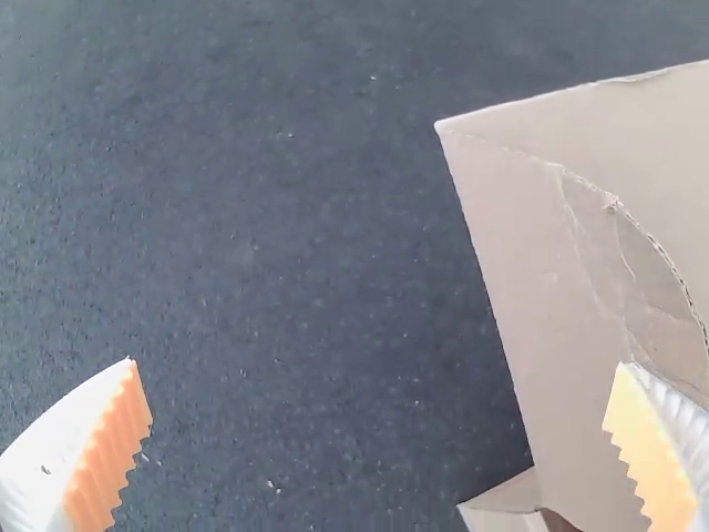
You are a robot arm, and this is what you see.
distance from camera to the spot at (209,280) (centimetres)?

Approximately 28.2 centimetres

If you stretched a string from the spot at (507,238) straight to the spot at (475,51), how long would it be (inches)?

Approximately 9.5 inches

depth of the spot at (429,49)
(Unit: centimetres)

Approximately 35.0 centimetres

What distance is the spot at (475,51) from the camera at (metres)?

Approximately 0.356 metres

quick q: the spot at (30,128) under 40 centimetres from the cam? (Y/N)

Y

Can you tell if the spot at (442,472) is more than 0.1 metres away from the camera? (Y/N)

Y

